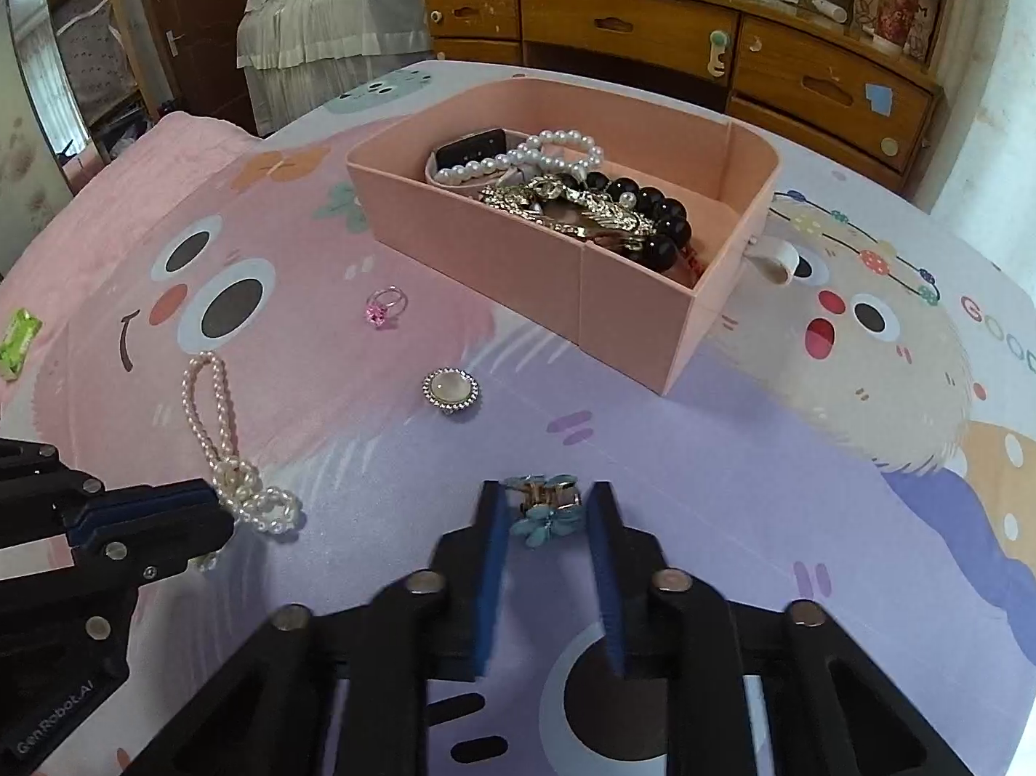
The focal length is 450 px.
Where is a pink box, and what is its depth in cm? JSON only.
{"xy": [656, 333], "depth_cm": 13.1}
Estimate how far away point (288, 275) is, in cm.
20.2
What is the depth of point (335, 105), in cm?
35.4
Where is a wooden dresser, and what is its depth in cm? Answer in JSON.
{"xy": [669, 35], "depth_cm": 59.6}
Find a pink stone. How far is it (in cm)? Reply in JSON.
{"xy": [379, 312], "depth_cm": 18.1}
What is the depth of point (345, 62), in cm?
104.1
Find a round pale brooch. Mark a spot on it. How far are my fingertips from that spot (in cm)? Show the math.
Where the fingertips would meet: pixel (546, 512), depth ≈ 12.9 cm
Round pale brooch: pixel (451, 390), depth ≈ 15.4 cm
Forward = object depth − fingertip depth = 15.4 − 12.9 = 2.5 cm
Right of the fingertips ≈ -3.3 cm
Down from the fingertips ≈ -3.6 cm
Distance = √(forward² + right² + down²) = √(2.5² + (-3.3)² + (-3.6)²) = 5.5 cm
